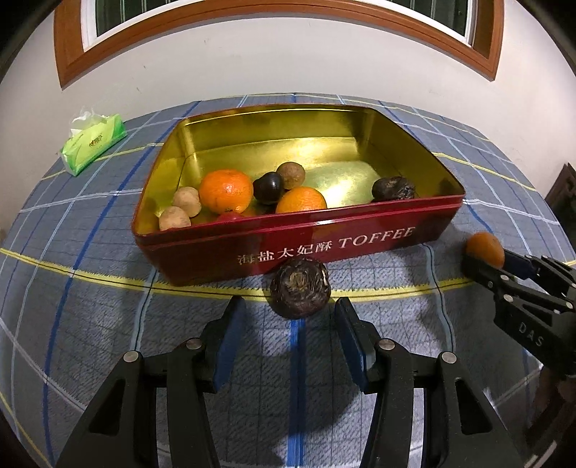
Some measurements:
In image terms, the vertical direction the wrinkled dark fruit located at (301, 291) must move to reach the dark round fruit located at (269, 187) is up.
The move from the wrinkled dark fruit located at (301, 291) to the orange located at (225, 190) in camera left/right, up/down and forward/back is 5.2 cm to the left, 6.3 cm up and 3.4 cm forward.
